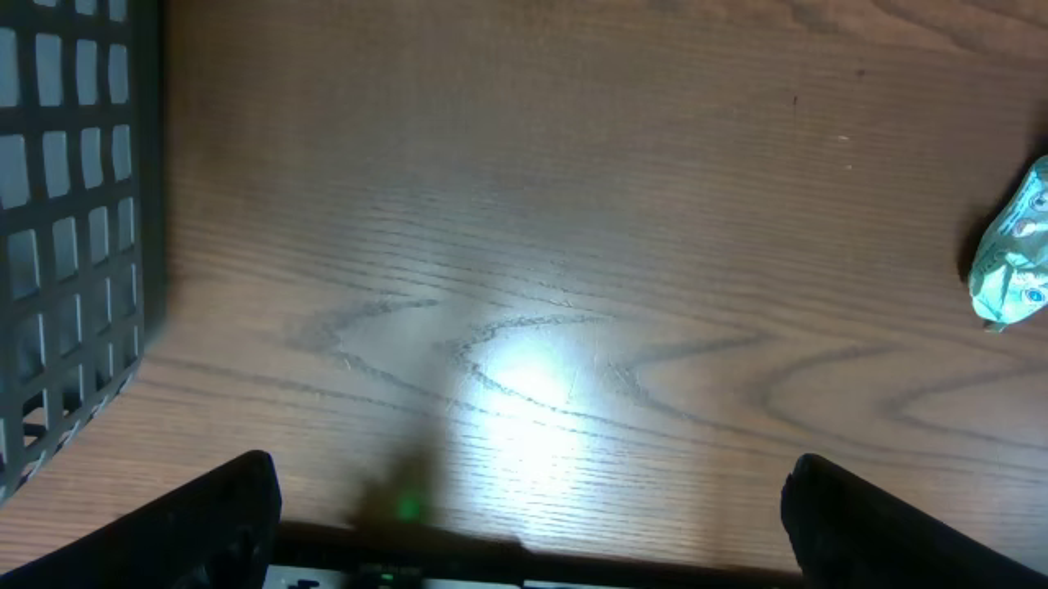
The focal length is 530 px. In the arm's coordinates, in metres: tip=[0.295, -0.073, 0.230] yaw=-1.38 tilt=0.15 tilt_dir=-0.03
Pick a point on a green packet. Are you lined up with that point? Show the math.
Green packet: pixel (1009, 269)
Going straight down, the gripper lands at: (513, 229)
Offset right in the picture ≈ 0.283 m
Offset up in the picture ≈ -0.012 m
Picture right, in the arm's axes = (cos(yaw), sin(yaw)) = (cos(-1.38), sin(-1.38)) = (0.190, -0.982)
Picture up, in the arm's axes = (-sin(yaw), cos(yaw)) = (0.982, 0.190)
Move = offset right × picture right + offset up × picture up = 0.283 × (0.190, -0.982) + (-0.012) × (0.982, 0.190) = (0.042, -0.280) m
Target = tip + move = (0.295, -0.073) + (0.042, -0.280) = (0.337, -0.353) m
Length of the move = √(0.042² + (-0.280)²) = 0.283 m
Lined up (within 0.02 m)? 0.283 ≥ 0.02, so no
